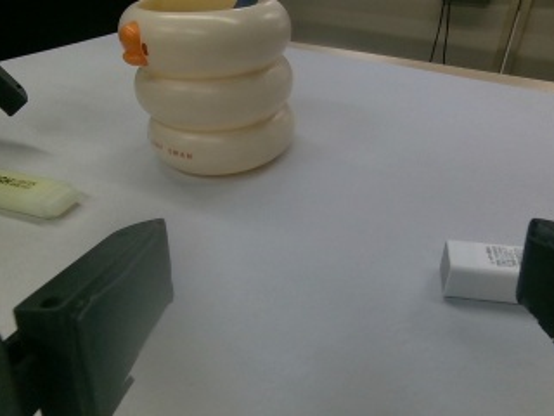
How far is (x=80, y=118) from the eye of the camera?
0.342 metres

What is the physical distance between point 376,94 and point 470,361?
10.76 inches

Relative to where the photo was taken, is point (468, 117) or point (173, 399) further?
point (468, 117)

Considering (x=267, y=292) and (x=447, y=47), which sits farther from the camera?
(x=447, y=47)

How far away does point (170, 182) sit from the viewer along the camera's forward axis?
25.2 centimetres

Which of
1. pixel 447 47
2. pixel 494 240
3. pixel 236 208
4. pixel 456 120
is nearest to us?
pixel 494 240

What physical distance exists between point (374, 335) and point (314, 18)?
1579mm

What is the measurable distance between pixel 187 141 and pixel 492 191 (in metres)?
0.190

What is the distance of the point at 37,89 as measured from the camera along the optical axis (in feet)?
1.341

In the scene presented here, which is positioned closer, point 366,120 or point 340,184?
point 340,184

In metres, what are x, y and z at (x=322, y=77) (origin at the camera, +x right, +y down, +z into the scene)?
(0.050, -0.139, 0.397)

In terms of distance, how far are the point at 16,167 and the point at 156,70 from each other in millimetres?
144

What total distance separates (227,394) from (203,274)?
6.1cm

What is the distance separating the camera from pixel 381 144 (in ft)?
0.905

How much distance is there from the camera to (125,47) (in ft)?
0.687

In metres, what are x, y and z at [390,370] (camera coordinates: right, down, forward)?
(0.043, 0.062, 0.139)

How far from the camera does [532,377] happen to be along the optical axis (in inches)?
5.18

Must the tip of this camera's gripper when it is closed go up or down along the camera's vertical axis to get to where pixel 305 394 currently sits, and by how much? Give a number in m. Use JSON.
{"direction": "down", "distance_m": 0.061}

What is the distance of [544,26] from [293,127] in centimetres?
133.9

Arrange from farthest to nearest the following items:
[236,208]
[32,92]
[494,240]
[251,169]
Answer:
[32,92]
[251,169]
[236,208]
[494,240]

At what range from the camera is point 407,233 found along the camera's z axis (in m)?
0.198

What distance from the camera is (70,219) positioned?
0.228 meters

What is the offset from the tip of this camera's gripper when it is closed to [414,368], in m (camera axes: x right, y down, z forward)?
(0.034, 0.055, 0.028)

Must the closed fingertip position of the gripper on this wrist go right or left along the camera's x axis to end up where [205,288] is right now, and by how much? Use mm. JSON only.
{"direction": "left", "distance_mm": 52}

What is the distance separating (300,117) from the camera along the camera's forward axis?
0.322m

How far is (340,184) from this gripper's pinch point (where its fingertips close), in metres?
0.131

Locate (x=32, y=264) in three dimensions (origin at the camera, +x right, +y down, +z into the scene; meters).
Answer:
(-0.123, 0.028, 0.200)
